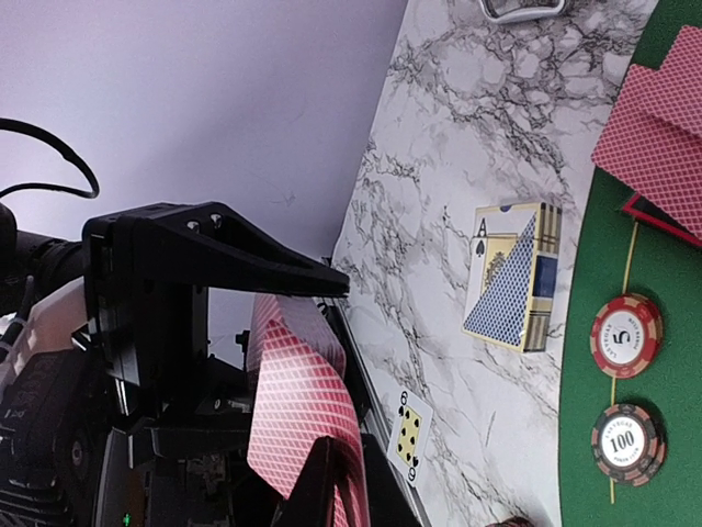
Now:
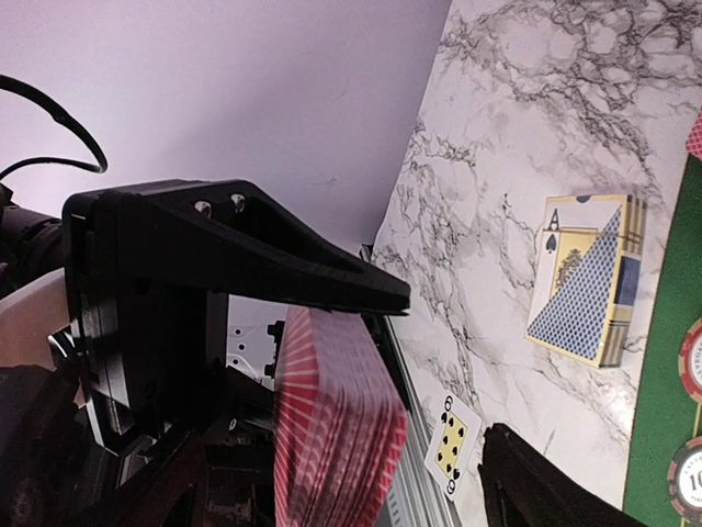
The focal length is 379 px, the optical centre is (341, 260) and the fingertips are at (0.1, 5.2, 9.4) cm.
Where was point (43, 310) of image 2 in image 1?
[67, 311]
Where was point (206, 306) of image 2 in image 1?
[192, 305]
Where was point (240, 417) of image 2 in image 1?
[223, 398]
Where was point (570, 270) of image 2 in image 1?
[496, 270]
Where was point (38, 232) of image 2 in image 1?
[46, 251]
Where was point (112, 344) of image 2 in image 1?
[126, 334]
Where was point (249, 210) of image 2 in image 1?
[225, 226]
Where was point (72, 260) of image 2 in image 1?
[91, 270]
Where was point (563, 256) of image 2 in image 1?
[490, 258]
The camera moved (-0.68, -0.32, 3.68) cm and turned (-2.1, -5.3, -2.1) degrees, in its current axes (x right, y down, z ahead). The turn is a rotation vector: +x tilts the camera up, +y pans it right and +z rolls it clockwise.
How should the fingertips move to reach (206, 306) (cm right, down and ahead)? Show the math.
In image 1: (192, 305)
Lens distortion: too large to triangulate
Estimated depth ≈ 14.1 cm
Right of the camera ≈ -5.3 cm
Down from the camera ≈ 1.8 cm
Offset = (right, down, depth) - fingertips = (-5.3, 1.8, 14.1) - (0.1, 5.2, 9.4) = (-5.4, -3.4, 4.7) cm
Is that point where the fingertips would close? no
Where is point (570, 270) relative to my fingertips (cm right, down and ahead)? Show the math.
In image 1: (496, 270)
Lens distortion: too large to triangulate
Estimated depth ≈ 18.6 cm
Right of the camera ≈ 12.9 cm
Down from the camera ≈ 0.6 cm
Offset = (right, down, depth) - fingertips = (12.9, 0.6, 18.6) - (0.1, 5.2, 9.4) = (12.8, -4.6, 9.2) cm
Is that point where the fingertips would close? no
